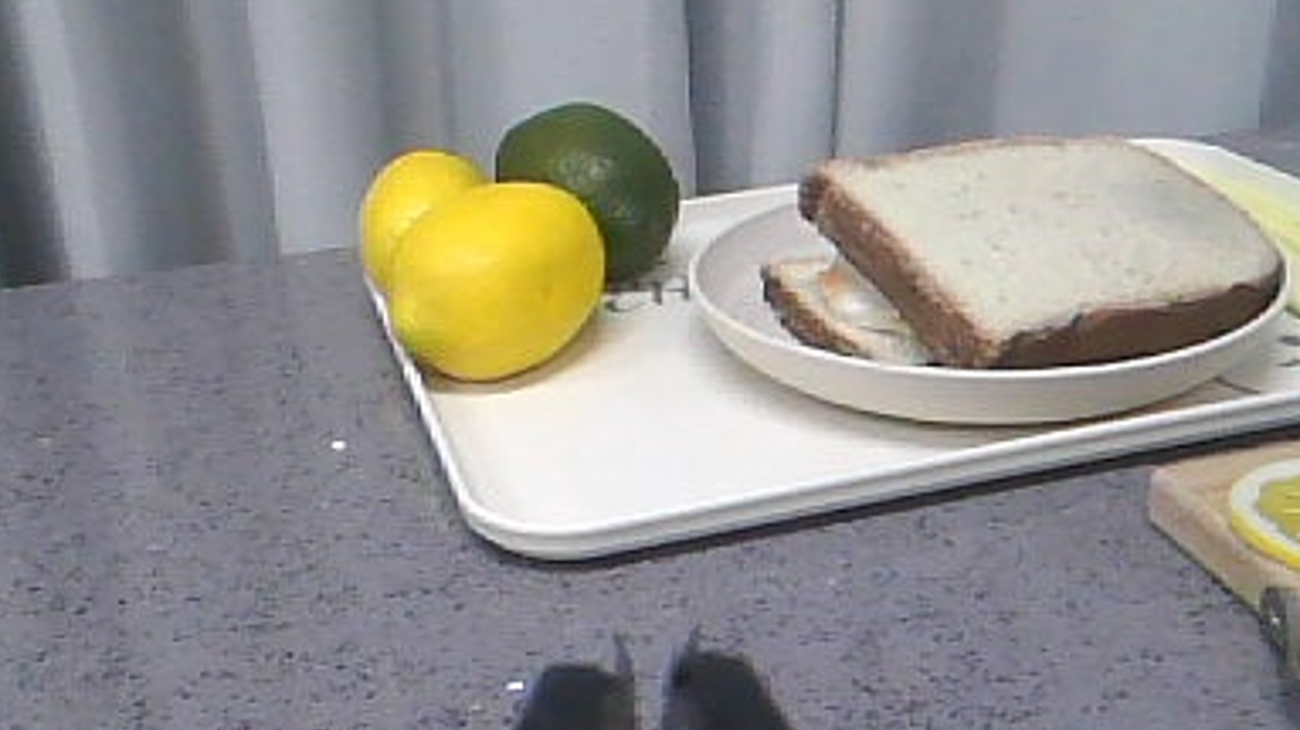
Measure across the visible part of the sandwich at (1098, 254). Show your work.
True size: about 14.6 cm
Opposite edges: (829, 254), (1277, 254)
Size in pixels = 1277 - 829 = 448 px
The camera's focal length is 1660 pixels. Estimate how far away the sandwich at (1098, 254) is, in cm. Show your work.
Depth = focal length * true size / size in pixels = 1660 * 14.6 / 448 = 54.1 cm
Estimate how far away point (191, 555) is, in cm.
47.0
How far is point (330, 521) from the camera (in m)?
0.485
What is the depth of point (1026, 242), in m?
0.531
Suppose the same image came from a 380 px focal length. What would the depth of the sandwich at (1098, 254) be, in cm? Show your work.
Depth = focal length * true size / size in pixels = 380 * 14.6 / 448 = 12.4 cm
